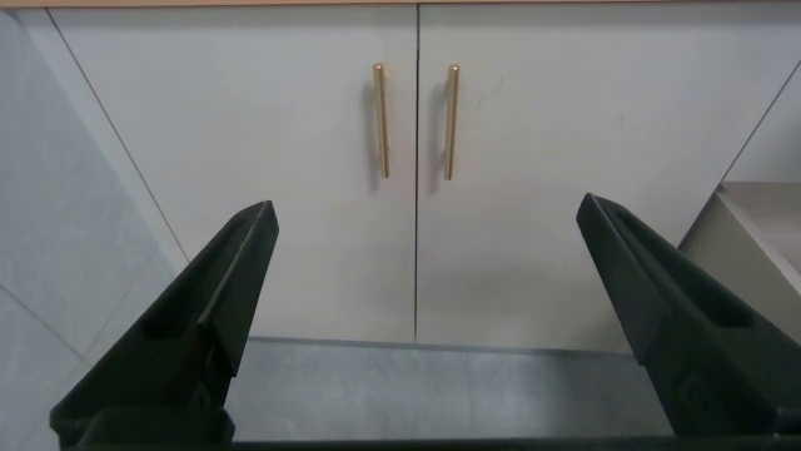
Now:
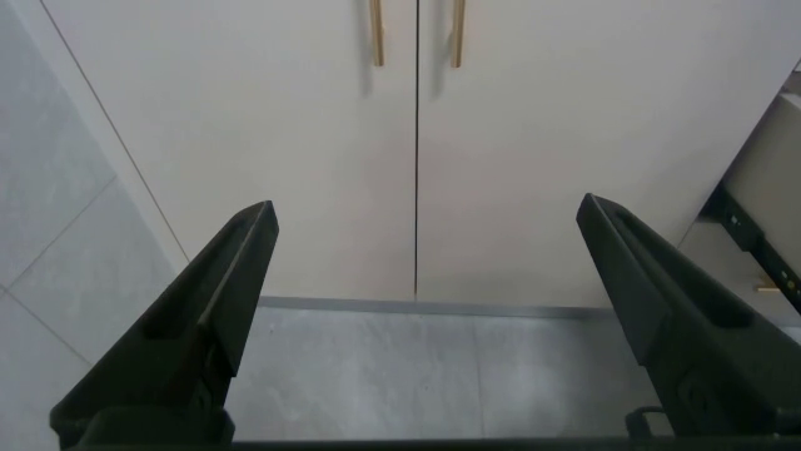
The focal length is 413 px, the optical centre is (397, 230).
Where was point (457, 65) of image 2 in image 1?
[449, 178]
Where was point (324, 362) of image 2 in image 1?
[334, 395]
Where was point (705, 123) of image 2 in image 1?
[659, 215]
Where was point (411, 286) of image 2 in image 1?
[411, 331]
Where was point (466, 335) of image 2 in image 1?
[461, 370]
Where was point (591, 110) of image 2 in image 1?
[563, 205]
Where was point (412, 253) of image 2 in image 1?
[412, 306]
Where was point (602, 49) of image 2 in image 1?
[570, 163]
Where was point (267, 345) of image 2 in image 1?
[283, 378]
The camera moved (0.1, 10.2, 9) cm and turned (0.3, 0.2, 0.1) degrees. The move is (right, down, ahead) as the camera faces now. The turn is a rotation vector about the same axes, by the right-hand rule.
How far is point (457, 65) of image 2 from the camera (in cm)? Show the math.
Match in image 1: (449, 178)
Lens distortion: small
Without the rotation = (449, 178) rotated by (-0.3, -0.2, -0.1) degrees = (447, 180)
Shift in y = 180 − 65 = 115 px
Pixels from centre = 180 − 230 = -50 px
Depth = (focal length × move down − pixels from centre × move ahead) ÷ shift = (413 × 10.2 − (-50) × 9) ÷ 115 = (4212.6 − (-450)) ÷ 115 = 4662.6 ÷ 115 = 40.5 cm
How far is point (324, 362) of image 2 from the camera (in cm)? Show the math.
Match in image 1: (334, 395)
Lens distortion: small
Without the rotation = (334, 395) rotated by (-0.3, -0.2, -0.1) degrees = (333, 398)
Shift in y = 398 − 362 = 36 px
Pixels from centre = 398 − 230 = 168 px
Depth = (focal length × move down − pixels from centre × move ahead) ÷ shift = (413 × 10.2 − 168 × 9) ÷ 36 = (4212.6 − 1512) ÷ 36 = 2700.6 ÷ 36 = 75.0 cm
